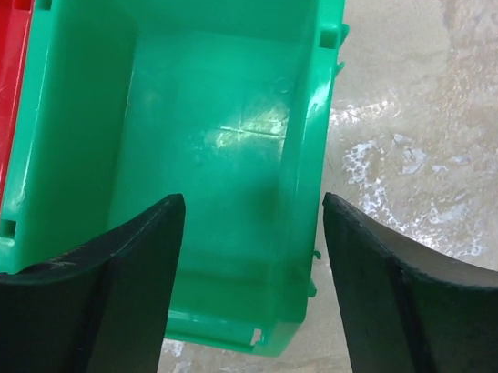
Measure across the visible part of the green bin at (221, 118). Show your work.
Physical size ~ 11.8 cm
Edge pixels: (17, 117), (324, 157)
Apparent size = sqrt((324 - 17)**2 + (157 - 117)**2) = 310 px
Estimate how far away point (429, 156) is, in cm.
20.9
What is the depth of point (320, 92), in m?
0.133
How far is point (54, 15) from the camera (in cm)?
13.8
